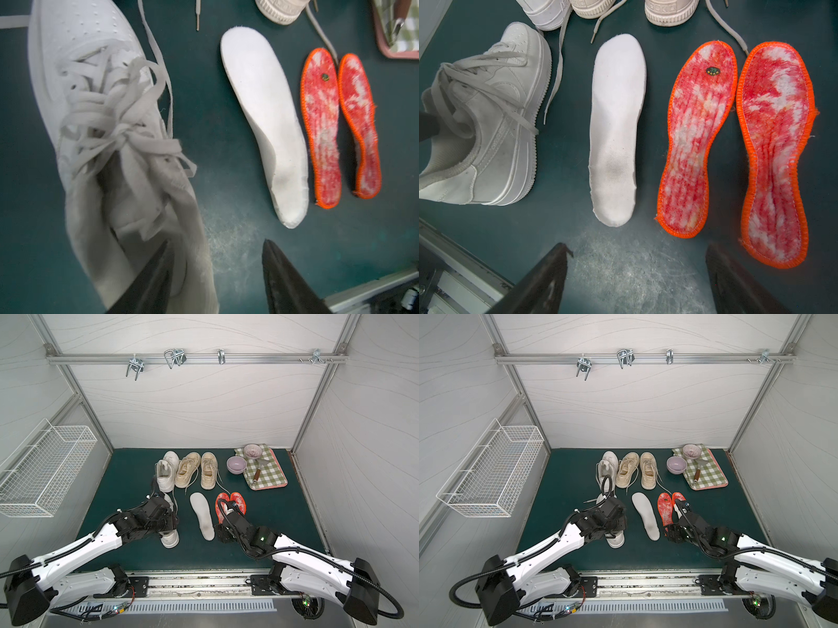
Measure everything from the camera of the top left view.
| sensor-to-point at (383, 225) distance (centimetres) | 30.1 |
| the point at (42, 92) z-depth (centimetres) | 14.9 |
| lens-to-point at (186, 44) distance (centimetres) | 21.1 |
| camera depth of the point at (307, 51) (centimetres) | 26.1 |
| farther from lens, the point at (71, 291) or the point at (190, 17) | point at (190, 17) |
| sensor-to-point at (33, 42) distance (centimetres) | 15.0 |
| line length the point at (186, 44) to the point at (307, 51) (centimetres) | 18.9 |
